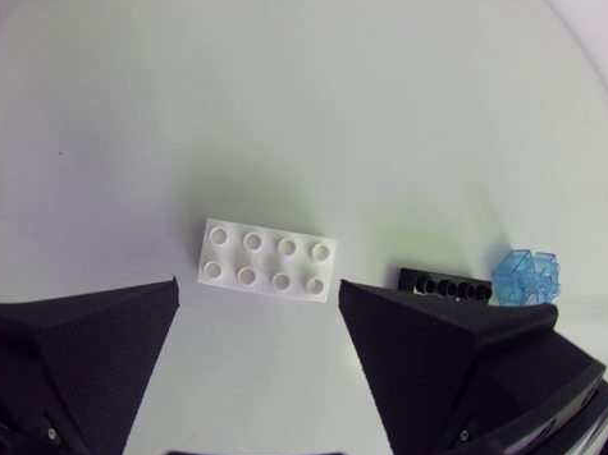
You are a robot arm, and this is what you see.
nearer to lens (the point at <223, 23> / the point at <255, 275>) - The point at <255, 275>
camera depth of the black brick at <444, 288> - 0.149 m
nearer item, the point at <435, 256> vs the point at <110, 252> - The point at <110, 252>
the point at <407, 78> depth - 0.178 m
the point at <438, 179> to the point at <442, 329> depth separation - 0.117 m
